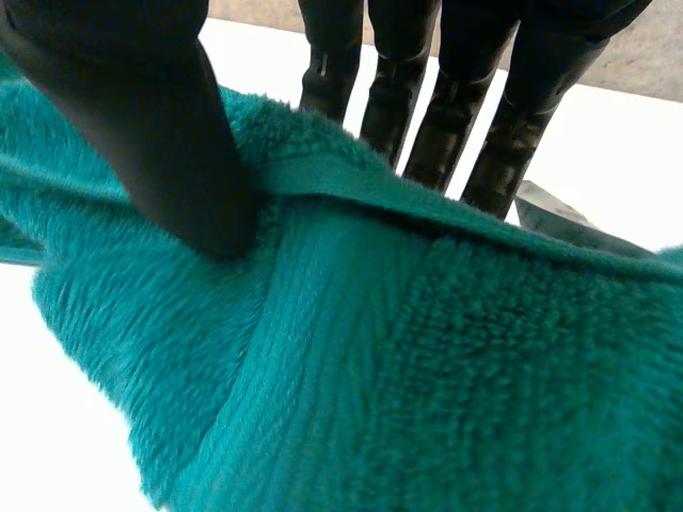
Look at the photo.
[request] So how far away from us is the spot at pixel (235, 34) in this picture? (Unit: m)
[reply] Approx. 0.711 m
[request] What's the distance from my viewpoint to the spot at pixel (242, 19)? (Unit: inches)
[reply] Approx. 31.2 in
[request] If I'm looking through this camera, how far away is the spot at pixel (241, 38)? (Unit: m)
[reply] Approx. 0.687 m
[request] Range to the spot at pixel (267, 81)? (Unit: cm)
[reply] Approx. 55.3 cm
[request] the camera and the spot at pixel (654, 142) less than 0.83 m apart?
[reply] Yes
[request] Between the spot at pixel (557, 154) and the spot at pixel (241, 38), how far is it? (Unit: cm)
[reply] Approx. 54.0 cm
